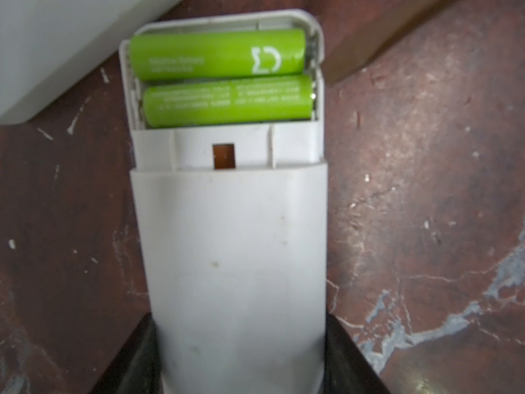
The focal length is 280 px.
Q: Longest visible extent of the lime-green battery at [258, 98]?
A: About 44 millimeters.
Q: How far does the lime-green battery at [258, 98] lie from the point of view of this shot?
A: About 69 millimeters.
